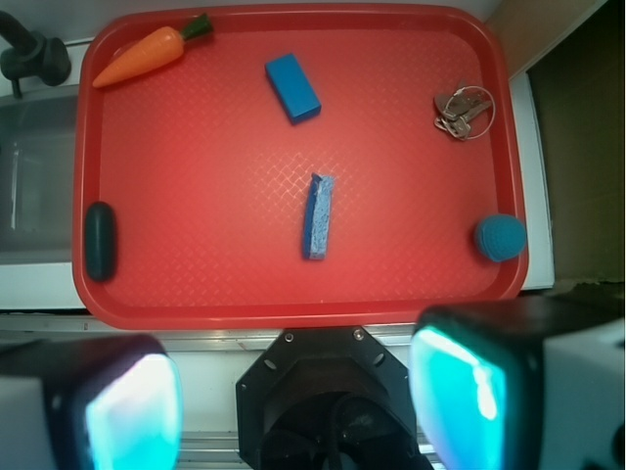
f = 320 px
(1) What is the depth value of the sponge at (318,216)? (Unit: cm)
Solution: 26.3
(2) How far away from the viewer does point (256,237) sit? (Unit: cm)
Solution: 27.9
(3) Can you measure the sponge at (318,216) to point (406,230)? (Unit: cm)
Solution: 8.2
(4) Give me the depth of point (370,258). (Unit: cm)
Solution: 28.0
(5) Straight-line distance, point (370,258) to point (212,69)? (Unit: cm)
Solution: 22.2
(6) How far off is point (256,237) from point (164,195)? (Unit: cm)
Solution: 8.8
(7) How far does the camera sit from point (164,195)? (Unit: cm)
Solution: 27.9
